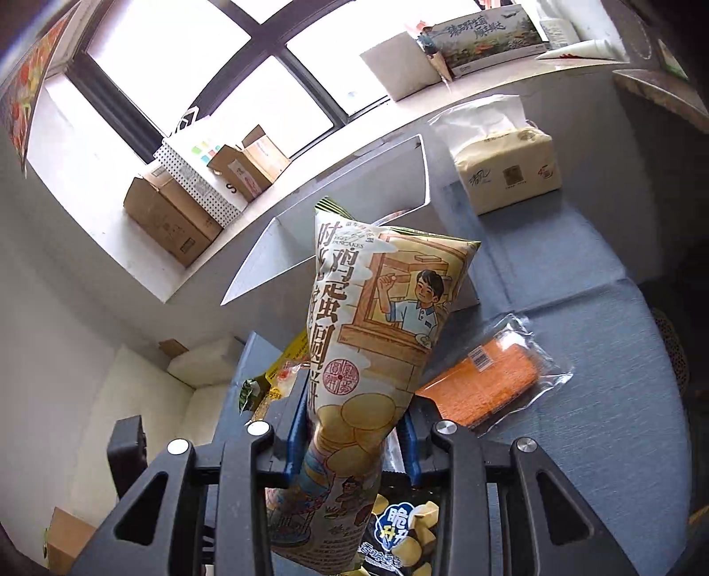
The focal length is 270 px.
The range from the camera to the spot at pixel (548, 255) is 8.6 inches.
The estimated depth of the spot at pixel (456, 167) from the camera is 11.0 inches.
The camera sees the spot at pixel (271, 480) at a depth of 2.6 inches.
